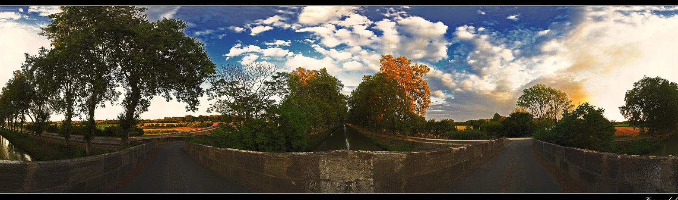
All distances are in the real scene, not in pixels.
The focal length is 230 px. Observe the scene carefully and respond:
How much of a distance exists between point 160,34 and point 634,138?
3723cm

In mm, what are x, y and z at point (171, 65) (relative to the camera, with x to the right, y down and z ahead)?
(-11520, -2365, 16243)

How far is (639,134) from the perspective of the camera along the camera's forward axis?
18.4 meters

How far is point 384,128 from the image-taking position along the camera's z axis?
83.4ft

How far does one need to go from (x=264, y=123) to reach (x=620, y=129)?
90.0 feet

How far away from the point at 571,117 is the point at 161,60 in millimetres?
22573

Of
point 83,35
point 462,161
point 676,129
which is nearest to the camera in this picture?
point 462,161

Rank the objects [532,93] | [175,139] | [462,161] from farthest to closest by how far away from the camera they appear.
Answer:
[532,93] → [175,139] → [462,161]

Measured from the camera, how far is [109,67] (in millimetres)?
14070

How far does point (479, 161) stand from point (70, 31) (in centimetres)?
1999

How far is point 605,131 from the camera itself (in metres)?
7.05

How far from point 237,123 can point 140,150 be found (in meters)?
4.69

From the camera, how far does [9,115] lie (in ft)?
62.5

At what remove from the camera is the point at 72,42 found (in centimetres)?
1123

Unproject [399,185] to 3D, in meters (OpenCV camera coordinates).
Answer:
(1.23, 1.73, 4.55)

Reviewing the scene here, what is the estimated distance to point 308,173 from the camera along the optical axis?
4.63 meters

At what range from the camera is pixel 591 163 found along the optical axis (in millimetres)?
4993

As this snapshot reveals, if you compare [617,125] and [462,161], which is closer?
[462,161]

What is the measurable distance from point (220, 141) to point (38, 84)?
1147 centimetres

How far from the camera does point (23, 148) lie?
2102cm

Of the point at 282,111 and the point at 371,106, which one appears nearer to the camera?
the point at 282,111

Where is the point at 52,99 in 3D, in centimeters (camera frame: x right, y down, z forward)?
(-1785, 0, 1493)

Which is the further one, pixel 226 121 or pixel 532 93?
pixel 532 93
